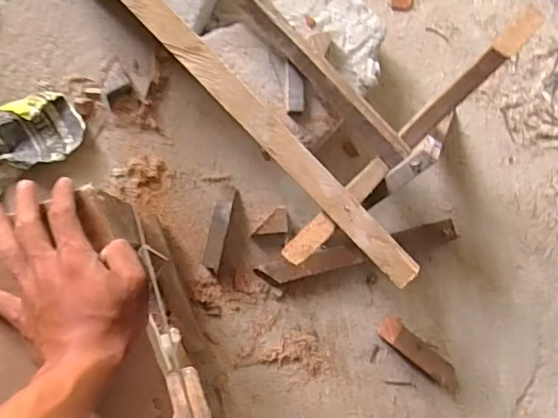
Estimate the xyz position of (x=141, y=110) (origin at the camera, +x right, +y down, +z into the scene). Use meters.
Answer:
(-0.172, -0.124, 0.660)

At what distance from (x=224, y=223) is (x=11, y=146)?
0.901 ft

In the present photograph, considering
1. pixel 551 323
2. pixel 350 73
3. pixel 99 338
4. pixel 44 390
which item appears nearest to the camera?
pixel 44 390

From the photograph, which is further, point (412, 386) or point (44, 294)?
point (412, 386)

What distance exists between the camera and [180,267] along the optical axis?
65.4 centimetres

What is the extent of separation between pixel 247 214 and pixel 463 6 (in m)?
0.43

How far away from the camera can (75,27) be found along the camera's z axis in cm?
66.5

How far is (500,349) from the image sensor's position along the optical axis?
2.263 feet

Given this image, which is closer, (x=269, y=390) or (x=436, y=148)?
(x=436, y=148)

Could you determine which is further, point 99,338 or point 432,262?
point 432,262

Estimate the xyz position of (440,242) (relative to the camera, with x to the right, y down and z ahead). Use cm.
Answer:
(21.6, 4.5, 68.5)

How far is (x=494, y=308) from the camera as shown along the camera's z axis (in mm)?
695

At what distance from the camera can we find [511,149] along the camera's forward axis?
716mm

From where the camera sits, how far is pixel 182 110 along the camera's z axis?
676 mm

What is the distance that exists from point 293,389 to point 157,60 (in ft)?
1.50

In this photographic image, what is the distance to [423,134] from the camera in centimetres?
58.5

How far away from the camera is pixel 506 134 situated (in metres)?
0.72

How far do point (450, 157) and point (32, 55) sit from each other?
56.0 centimetres

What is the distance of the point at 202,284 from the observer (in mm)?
654

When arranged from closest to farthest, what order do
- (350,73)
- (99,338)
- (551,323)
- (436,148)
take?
(99,338) → (436,148) → (350,73) → (551,323)

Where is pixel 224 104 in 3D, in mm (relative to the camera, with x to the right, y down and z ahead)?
(-52, -100, 498)

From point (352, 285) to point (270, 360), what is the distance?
0.464ft

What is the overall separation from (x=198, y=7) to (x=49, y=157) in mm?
254
